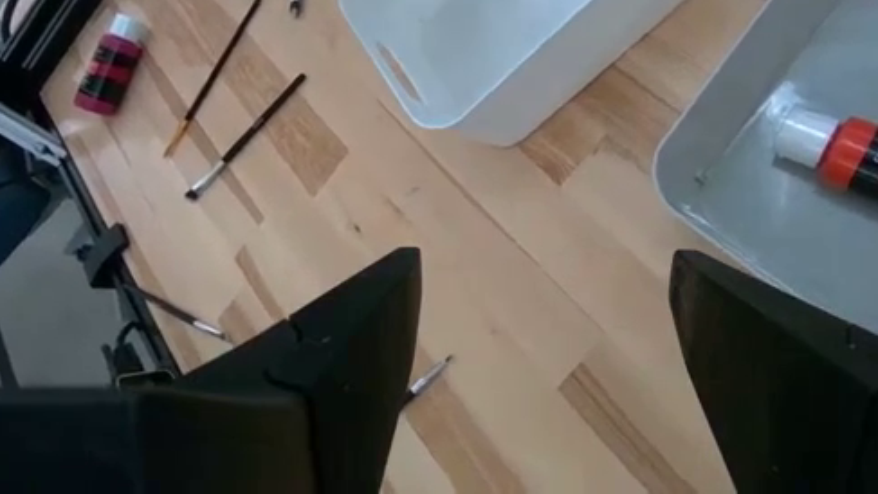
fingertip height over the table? About 9.2in
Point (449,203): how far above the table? About 0.0in
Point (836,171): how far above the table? About 1.1in
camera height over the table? About 13.3in
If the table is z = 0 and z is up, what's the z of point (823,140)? About 1.1in
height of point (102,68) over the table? About 1.1in
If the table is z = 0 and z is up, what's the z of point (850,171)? About 1.2in
